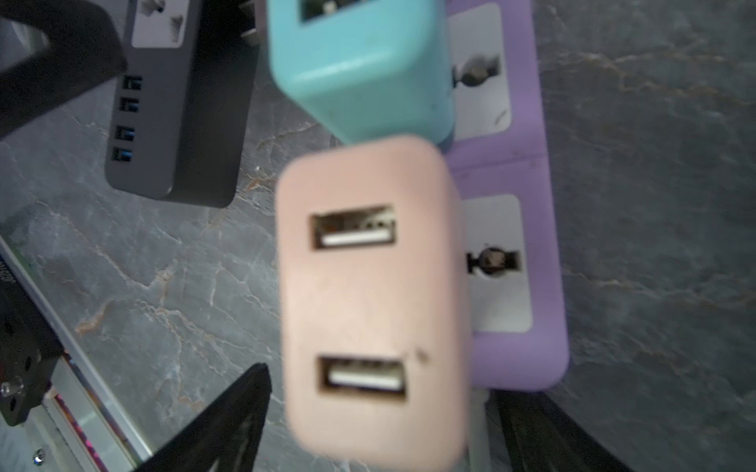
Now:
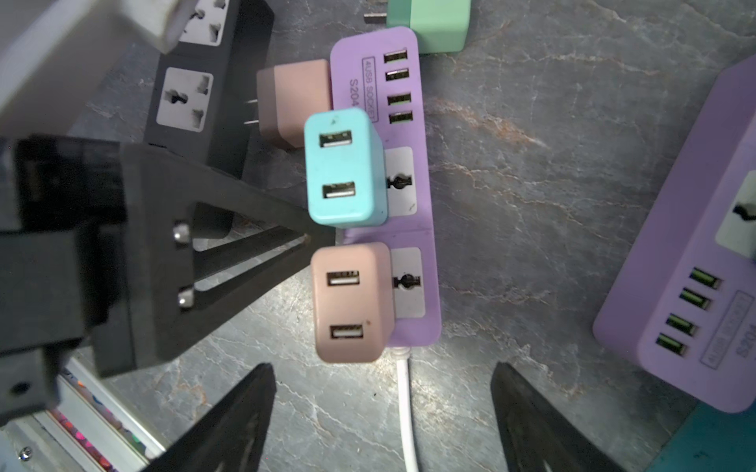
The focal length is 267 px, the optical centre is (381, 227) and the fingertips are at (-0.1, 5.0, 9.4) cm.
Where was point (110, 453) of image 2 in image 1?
[116, 469]
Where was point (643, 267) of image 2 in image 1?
out of view
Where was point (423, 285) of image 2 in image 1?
[526, 269]
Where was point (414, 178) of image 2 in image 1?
[504, 64]
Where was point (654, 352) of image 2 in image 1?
out of view
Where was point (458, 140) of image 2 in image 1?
[587, 9]
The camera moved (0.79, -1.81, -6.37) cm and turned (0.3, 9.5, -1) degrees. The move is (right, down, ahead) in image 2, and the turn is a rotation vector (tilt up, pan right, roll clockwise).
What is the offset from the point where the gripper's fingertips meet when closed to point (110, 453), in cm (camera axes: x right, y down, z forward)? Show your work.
Same point in image 1: (116, 469)
Lens distortion: small
Without the rotation = (116, 469) rotated by (-0.3, -9.5, 1) degrees = (2, 519)
Parallax in x = 2 - 110 = -108 px
Pixels from centre = 2 - 381 = -379 px
Depth = (focal length * move right - pixels from centre * move ahead) / parallax = (267 * 0.79 - (-379) * (-6.37)) / (-108) = (210.93 - 2414.23) / (-108) = -2203.3 / (-108) = 20.4 cm
Right of the camera ≈ -20.8 cm
Down from the camera ≈ 16.2 cm
From the fingertips = (right, down, depth) - fingertips = (-20.8, 16.2, 20.4) - (-0.1, 5.0, 9.4) = (-20.7, 11.2, 11.0) cm
Between the fingers? no
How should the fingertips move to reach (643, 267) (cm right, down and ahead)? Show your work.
Same point in image 1: out of view, so can't triangulate
Depth ≈ 13.6 cm
Right of the camera = (x - centre x) * depth / focal length = (643 - 381) * 13.6 / 267 = 13.3 cm
Down from the camera = (y - centre y) * depth / focal length = (267 - 227) * 13.6 / 267 = 2.0 cm
From the fingertips = (right, down, depth) - fingertips = (13.3, 2.0, 13.6) - (-0.1, 5.0, 9.4) = (13.4, -3.0, 4.2) cm
Between the fingers? no
